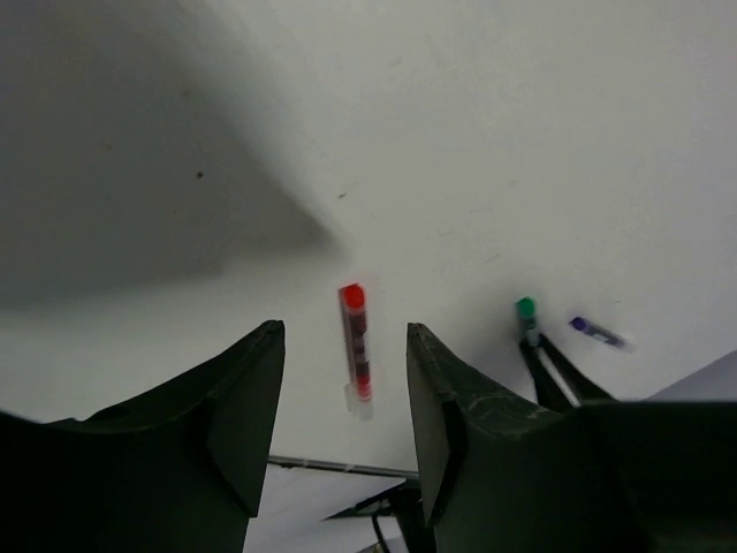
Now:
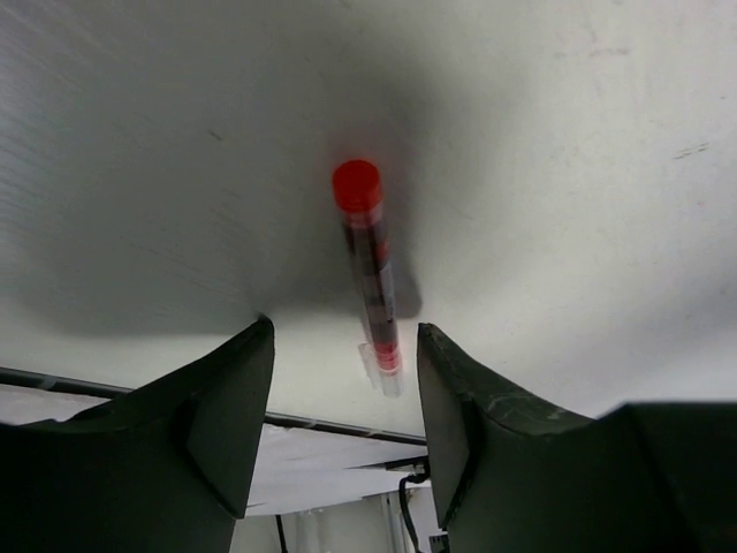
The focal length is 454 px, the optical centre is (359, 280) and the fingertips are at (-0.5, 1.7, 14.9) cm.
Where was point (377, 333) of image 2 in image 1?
[359, 370]
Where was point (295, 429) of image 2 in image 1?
[291, 468]
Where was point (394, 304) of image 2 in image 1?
[370, 351]
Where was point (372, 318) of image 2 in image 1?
[357, 361]
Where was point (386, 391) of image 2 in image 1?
[363, 417]
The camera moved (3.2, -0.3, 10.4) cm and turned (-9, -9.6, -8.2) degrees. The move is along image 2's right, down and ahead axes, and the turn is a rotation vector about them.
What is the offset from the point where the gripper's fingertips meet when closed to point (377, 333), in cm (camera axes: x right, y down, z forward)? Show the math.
Match in image 1: (359, 370)
Lens distortion: small
With the camera's turn undone = (359, 370) rotated by (9, 9.6, 8.2) degrees = (427, 303)
Shift in x = 427 − 377 = 50 px
Pixels from centre = 427 − 359 = 68 px
Depth = (focal length × move right − pixels from centre × move ahead) ÷ shift = (454 × 3.2 − 68 × 10.4) ÷ 50 = (1452.8 − 707.2) ÷ 50 = 745.6 ÷ 50 = 14.9 cm
Right of the camera = (x − centre x) × depth ÷ focal length = (377 − 359) × 14.9 ÷ 454 = 0.6 cm
Down from the camera = (y − centre y) × depth ÷ focal length = (333 − 280) × 14.9 ÷ 454 = 1.7 cm
From the fingertips = (right, down, depth) − fingertips = (0.6, 1.7, 14.9) − (-0.5, 1.7, 14.9) = (1.1, 0.0, 0.0) cm
Is that point where the fingertips would close? yes
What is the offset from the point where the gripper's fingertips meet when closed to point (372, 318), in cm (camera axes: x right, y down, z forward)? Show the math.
Match in image 1: (357, 361)
Lens distortion: small
With the camera's turn undone = (357, 361) rotated by (9, 9.6, 8.2) degrees = (427, 294)
Shift in x = 427 − 372 = 55 px
Pixels from centre = 427 − 359 = 68 px
Depth = (focal length × move right − pixels from centre × move ahead) ÷ shift = (454 × 3.2 − 68 × 10.4) ÷ 55 = (1452.8 − 707.2) ÷ 55 = 745.6 ÷ 55 = 13.6 cm
Right of the camera = (x − centre x) × depth ÷ focal length = (372 − 359) × 13.6 ÷ 454 = 0.4 cm
Down from the camera = (y − centre y) × depth ÷ focal length = (318 − 280) × 13.6 ÷ 454 = 1.1 cm
From the fingertips = (right, down, depth) − fingertips = (0.4, 1.1, 13.6) − (-0.5, 1.7, 14.9) = (0.9, -0.6, -1.3) cm
Is that point where the fingertips would close? maybe
